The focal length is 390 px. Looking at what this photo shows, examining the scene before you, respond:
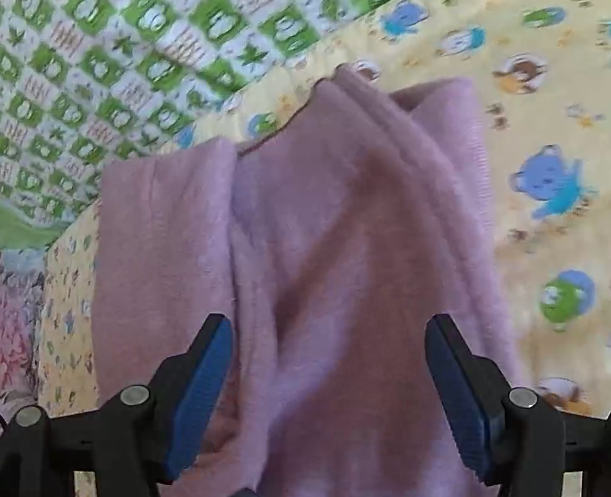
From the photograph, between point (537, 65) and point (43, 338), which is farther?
point (43, 338)

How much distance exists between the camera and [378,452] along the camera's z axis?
158mm

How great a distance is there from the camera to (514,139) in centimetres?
16.9

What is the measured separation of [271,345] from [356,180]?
0.324ft

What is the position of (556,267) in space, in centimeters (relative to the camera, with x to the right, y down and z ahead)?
(11.4, 1.1, 15.0)

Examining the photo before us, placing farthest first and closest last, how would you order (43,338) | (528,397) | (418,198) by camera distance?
(43,338) > (418,198) > (528,397)

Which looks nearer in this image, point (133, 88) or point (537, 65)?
point (537, 65)

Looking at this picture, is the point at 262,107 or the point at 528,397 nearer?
the point at 528,397

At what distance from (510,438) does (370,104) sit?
180mm

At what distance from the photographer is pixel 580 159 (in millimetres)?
145

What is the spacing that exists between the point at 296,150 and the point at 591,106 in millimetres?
177

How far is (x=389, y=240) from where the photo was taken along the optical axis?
181mm

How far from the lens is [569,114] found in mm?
150

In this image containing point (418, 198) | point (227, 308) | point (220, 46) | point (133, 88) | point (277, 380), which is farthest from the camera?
point (133, 88)

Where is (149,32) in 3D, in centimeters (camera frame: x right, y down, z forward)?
(-14.0, -18.4, 27.9)

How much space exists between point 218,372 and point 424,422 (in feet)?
0.316

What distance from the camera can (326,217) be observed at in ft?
0.707

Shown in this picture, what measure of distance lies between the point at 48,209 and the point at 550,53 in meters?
0.629

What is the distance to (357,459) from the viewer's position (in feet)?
0.531

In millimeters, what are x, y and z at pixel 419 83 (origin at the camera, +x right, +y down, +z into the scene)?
(72, -104, 222)

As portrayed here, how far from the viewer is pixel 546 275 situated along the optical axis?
15.3 centimetres

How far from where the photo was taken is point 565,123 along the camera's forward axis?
0.151 metres

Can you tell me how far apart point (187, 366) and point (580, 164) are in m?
0.180
